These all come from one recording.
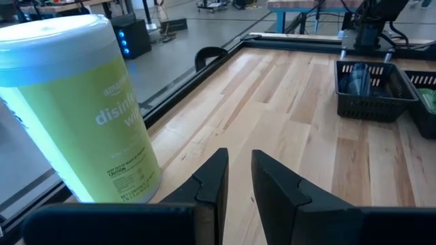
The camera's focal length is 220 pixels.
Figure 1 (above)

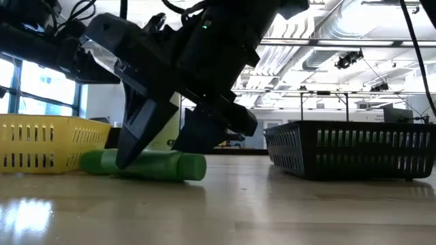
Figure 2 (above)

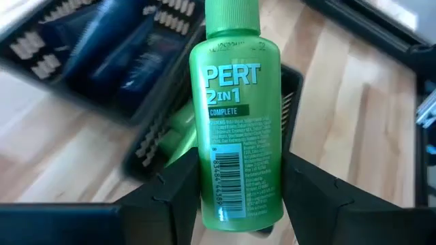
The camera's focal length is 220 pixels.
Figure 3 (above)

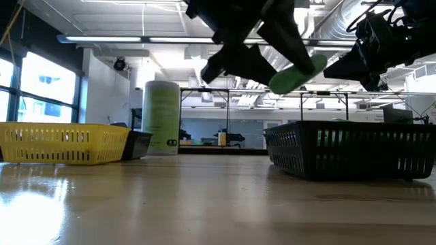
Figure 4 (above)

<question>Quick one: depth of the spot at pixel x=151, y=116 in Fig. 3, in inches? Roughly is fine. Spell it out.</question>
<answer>Seven inches.</answer>
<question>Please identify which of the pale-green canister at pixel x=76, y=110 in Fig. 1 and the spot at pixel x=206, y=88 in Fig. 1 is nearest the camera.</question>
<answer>The pale-green canister at pixel x=76, y=110 in Fig. 1.</answer>
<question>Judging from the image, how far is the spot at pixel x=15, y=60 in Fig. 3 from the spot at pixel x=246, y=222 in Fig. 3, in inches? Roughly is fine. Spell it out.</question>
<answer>Eight inches.</answer>
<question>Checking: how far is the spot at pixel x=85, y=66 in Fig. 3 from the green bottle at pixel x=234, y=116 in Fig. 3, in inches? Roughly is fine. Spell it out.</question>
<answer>Six inches.</answer>
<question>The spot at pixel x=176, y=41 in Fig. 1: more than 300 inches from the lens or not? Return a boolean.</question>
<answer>False</answer>
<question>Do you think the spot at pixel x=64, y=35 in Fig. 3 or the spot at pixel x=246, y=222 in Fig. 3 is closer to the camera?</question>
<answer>The spot at pixel x=246, y=222 in Fig. 3.</answer>
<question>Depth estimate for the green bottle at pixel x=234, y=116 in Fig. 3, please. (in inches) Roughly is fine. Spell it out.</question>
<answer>Three inches.</answer>
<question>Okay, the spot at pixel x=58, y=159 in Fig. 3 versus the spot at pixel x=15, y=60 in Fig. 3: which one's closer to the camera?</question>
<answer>The spot at pixel x=15, y=60 in Fig. 3.</answer>
